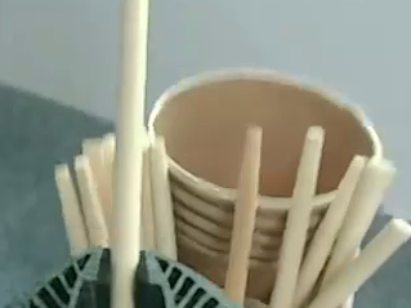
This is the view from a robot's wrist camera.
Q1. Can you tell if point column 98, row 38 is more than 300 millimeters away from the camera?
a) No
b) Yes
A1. b

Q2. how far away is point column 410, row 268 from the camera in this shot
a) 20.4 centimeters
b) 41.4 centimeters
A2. b

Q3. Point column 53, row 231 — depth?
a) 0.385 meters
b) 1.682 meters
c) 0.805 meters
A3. a

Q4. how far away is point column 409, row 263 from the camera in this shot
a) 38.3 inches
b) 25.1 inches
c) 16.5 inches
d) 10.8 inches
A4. c

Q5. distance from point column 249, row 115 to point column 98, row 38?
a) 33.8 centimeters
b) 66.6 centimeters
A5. a

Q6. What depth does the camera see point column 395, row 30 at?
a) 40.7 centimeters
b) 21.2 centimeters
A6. a

